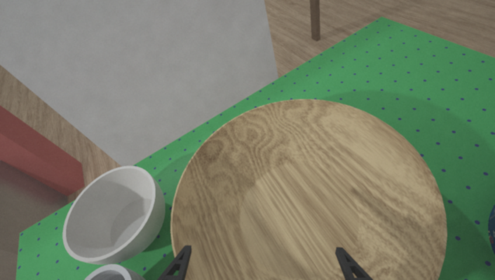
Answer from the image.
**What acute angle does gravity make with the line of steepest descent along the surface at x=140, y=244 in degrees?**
9°

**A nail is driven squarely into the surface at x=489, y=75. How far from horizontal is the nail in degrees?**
90°

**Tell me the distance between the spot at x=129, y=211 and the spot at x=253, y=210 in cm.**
12.6 cm

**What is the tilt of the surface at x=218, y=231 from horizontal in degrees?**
38°

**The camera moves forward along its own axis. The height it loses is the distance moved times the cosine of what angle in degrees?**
40°

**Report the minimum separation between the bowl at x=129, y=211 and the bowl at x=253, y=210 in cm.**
2.2 cm

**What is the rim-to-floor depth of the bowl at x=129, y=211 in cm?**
3.8 cm

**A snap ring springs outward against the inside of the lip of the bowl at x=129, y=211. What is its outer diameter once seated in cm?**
7.7 cm

